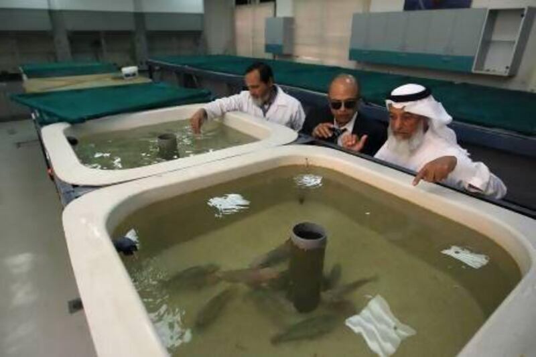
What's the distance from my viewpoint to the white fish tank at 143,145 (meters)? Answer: 3.008 meters
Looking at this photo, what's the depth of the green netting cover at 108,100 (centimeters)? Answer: 334.4 centimeters
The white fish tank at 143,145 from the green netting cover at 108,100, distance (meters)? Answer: 0.643 meters
